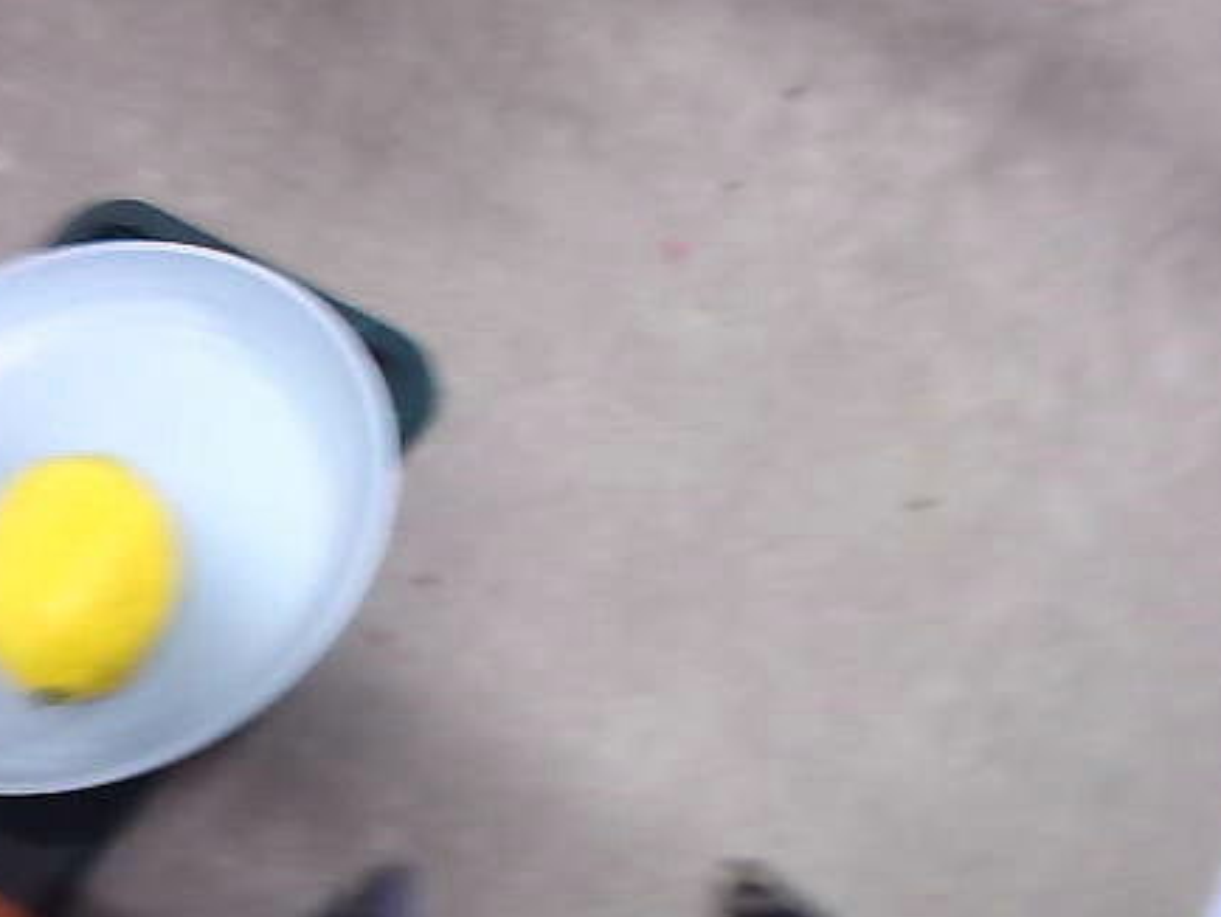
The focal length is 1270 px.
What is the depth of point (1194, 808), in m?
0.38
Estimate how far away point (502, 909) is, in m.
0.38
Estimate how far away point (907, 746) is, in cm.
38.9
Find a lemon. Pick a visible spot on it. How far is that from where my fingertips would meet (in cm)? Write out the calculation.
Where the fingertips would meet: pixel (563, 906), depth ≈ 13.3 cm
Lemon: pixel (71, 561), depth ≈ 37.5 cm
Ahead = object depth - fingertip depth = 37.5 - 13.3 = 24.2 cm
Right of the fingertips ≈ -14.4 cm
Down from the fingertips ≈ -5.3 cm
Distance = sqrt(ahead^2 + right^2 + down^2) = sqrt(24.2^2 + (-14.4)^2 + (-5.3)^2) = 28.7 cm
